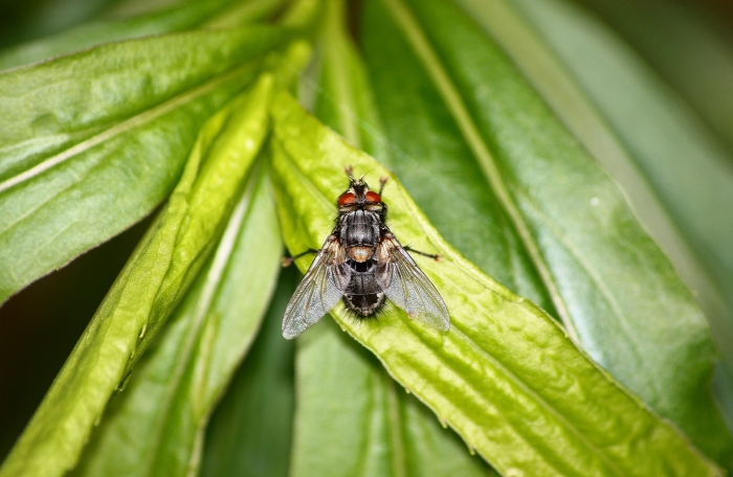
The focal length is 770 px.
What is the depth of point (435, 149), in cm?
6.1
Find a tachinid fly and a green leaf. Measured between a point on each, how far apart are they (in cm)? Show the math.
Tachinid fly: at (362, 270), depth ≈ 6.3 cm
Green leaf: at (482, 344), depth ≈ 5.0 cm
Offset across the image ≈ 0.9 cm
Depth offset = 6.3 − 5.0 = 1.3 cm
Straight-line distance = √(offset across the image² + depth offset²) = √(0.9² + 1.3²) = 1.6 cm
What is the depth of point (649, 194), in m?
0.07
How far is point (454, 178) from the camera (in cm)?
6.0
